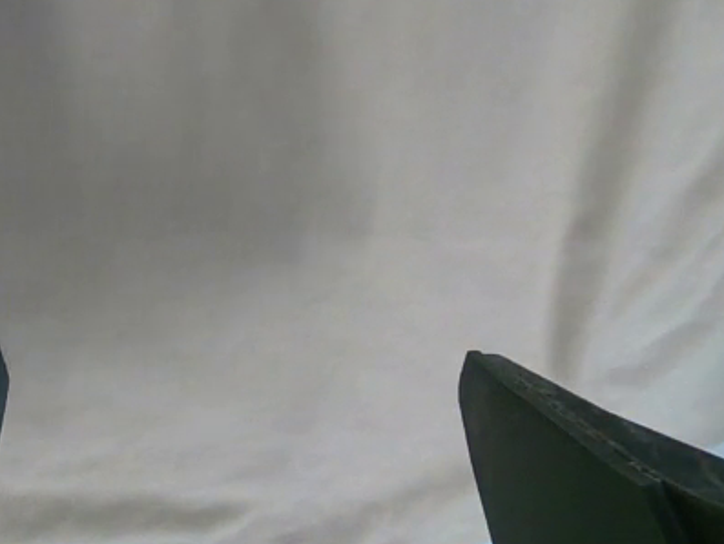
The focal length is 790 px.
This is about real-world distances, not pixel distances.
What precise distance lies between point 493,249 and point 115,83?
0.372 feet

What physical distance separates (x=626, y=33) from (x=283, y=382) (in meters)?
0.12

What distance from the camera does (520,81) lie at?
0.18 metres

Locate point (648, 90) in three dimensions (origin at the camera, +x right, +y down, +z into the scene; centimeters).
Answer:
(7.1, -4.5, 20.8)

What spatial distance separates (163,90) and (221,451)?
0.10 m

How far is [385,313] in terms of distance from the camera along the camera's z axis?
0.20m

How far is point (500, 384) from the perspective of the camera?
0.13 meters

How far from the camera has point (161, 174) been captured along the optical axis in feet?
0.47

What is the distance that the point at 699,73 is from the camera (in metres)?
0.22

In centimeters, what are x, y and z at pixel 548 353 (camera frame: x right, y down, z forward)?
(5.6, 2.5, 25.4)

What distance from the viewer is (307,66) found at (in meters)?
0.15

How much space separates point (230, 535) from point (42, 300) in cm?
10.4

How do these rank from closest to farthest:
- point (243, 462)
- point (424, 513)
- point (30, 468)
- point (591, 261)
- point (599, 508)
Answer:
point (599, 508) → point (30, 468) → point (243, 462) → point (591, 261) → point (424, 513)

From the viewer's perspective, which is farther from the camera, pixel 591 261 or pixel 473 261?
pixel 591 261

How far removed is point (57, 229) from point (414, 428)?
0.441ft

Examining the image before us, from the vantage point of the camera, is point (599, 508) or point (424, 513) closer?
point (599, 508)

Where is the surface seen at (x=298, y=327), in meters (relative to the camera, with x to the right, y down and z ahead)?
(-0.016, 0.013, 0.187)

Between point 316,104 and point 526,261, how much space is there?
0.09 meters

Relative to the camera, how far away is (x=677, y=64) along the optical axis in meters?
0.21

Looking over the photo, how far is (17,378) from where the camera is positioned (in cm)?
15.0

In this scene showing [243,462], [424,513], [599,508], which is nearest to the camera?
[599,508]

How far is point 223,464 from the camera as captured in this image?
200mm

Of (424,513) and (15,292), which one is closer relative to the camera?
(15,292)
